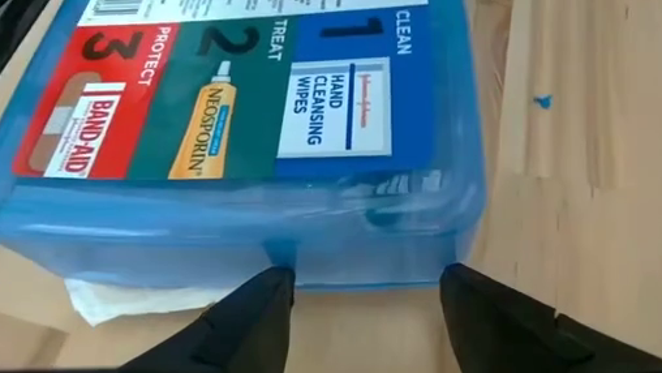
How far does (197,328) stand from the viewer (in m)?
0.069

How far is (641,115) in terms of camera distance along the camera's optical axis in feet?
0.511

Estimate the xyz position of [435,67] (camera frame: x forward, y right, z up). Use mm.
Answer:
(111, 27, 31)

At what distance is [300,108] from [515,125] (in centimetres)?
9.3

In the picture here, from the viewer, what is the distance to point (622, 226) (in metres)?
0.137

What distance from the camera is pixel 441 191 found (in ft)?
0.309

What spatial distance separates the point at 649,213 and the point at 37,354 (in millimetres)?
212

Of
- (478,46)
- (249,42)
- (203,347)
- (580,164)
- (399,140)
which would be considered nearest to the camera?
(203,347)

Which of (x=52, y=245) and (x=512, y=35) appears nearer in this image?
(x=52, y=245)

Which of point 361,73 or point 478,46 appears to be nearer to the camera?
point 361,73

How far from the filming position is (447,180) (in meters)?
0.095

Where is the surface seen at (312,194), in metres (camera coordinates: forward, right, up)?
(0.097, -0.004, -0.002)

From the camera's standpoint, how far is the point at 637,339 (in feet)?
0.396

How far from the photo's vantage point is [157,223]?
99 millimetres

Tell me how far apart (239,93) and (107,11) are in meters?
0.062

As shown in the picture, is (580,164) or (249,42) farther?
(580,164)

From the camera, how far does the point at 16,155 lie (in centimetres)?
11.1

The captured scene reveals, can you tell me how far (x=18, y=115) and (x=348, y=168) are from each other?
0.095 meters

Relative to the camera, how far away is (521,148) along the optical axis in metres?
0.155

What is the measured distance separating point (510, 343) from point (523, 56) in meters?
0.140

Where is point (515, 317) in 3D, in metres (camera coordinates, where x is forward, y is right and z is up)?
(0.071, 0.032, -0.023)

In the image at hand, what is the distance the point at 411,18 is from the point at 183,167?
7.5 cm

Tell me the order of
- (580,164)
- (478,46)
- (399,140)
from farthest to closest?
(478,46) → (580,164) → (399,140)
